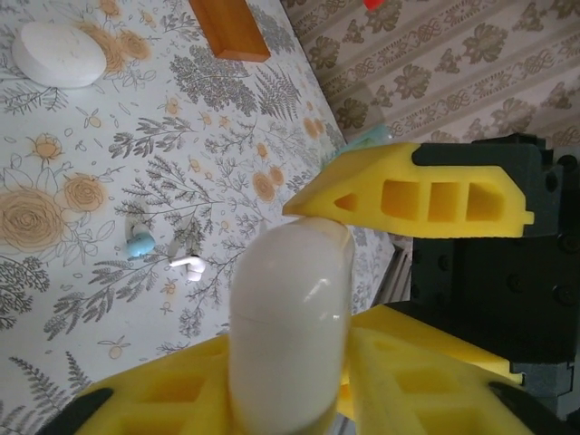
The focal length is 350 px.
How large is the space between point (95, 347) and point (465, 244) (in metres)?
0.231

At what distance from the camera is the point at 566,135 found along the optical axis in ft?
2.030

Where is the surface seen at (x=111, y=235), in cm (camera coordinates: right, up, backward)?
(-13.7, -1.3, -26.4)

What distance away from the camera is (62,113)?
0.865 ft

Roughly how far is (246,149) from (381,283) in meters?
0.373

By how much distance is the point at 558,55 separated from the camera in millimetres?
589

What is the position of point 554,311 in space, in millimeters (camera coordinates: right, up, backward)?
(82, -29, -109)

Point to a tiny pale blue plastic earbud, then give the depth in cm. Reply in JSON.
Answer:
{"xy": [139, 243], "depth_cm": 26.6}

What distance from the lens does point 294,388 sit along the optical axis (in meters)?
0.059

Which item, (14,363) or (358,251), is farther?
(358,251)

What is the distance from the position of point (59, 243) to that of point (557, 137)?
29.83 inches

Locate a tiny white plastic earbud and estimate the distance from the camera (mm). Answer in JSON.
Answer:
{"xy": [188, 265], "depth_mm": 312}

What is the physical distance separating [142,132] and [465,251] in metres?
0.287

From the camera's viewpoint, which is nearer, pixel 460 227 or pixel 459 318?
pixel 460 227

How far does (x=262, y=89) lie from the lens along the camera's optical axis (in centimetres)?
52.3

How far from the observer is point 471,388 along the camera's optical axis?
0.196 ft

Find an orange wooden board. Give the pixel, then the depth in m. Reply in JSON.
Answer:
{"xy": [227, 27], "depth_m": 0.466}

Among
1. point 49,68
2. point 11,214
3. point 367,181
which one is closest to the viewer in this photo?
point 367,181

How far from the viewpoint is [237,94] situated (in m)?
0.464

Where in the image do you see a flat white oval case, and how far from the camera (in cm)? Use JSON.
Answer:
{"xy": [60, 54], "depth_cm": 24.8}

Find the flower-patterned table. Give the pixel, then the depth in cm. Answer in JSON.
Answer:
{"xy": [272, 118], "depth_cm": 52.0}

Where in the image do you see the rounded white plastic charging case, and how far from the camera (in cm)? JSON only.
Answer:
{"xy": [290, 309], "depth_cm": 5.7}

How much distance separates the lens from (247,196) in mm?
414
